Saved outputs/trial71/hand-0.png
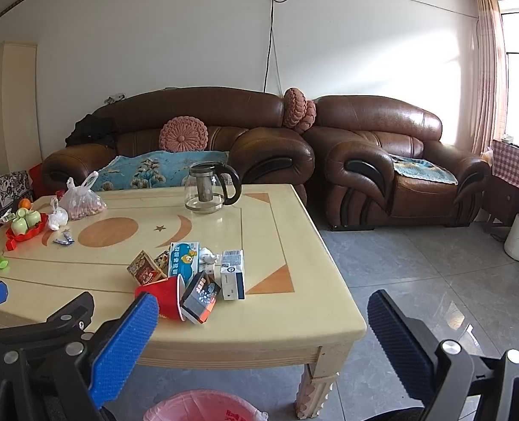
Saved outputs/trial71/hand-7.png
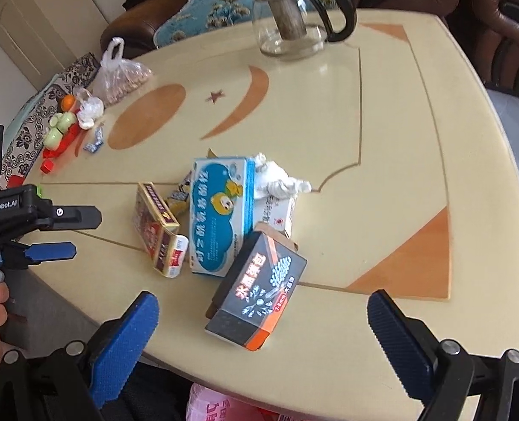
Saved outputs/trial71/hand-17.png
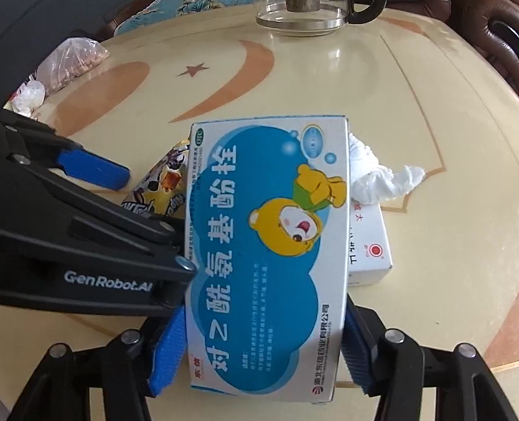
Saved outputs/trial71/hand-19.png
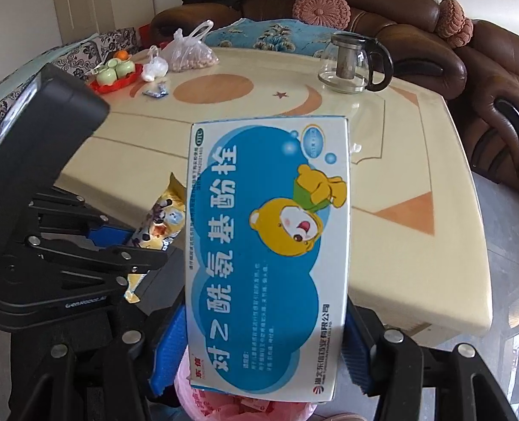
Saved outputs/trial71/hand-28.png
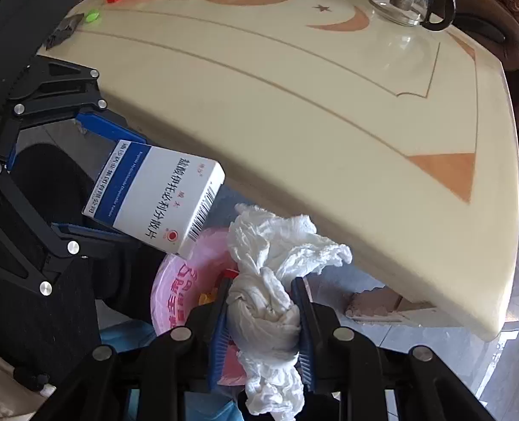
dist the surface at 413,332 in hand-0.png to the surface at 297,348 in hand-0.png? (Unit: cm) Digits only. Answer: 37
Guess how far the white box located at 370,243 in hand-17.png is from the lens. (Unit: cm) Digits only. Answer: 11
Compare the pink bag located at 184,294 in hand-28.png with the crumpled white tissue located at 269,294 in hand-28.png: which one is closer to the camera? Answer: crumpled white tissue
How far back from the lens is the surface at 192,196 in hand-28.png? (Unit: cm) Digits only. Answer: 15
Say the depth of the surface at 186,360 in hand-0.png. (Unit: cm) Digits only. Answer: 40
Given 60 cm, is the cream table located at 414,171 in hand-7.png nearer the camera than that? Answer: Yes
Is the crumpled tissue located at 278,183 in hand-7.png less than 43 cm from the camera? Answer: Yes
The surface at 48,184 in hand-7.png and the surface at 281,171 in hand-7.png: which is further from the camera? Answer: surface at 48,184 in hand-7.png
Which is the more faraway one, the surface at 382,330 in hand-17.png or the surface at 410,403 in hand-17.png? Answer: surface at 382,330 in hand-17.png
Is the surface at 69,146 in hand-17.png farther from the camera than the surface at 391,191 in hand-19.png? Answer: No
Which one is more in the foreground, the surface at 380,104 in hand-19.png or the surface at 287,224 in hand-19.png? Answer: surface at 287,224 in hand-19.png
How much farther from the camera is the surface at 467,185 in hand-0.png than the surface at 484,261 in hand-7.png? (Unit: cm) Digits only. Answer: 135
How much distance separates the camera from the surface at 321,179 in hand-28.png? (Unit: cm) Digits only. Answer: 25
